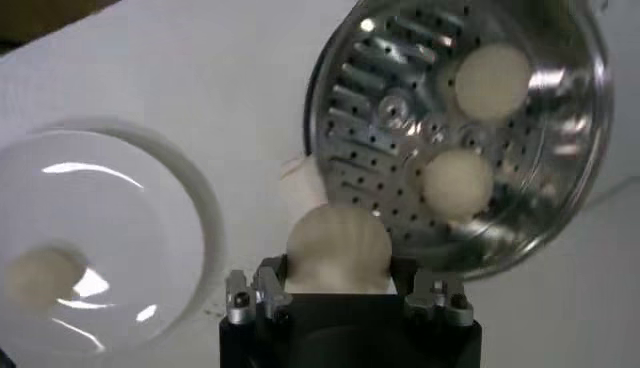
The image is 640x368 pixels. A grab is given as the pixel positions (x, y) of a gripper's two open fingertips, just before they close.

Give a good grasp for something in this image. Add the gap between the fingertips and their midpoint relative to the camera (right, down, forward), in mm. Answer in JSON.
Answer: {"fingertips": [[482, 40], [490, 125]], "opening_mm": 90, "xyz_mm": [177, -113, 358]}

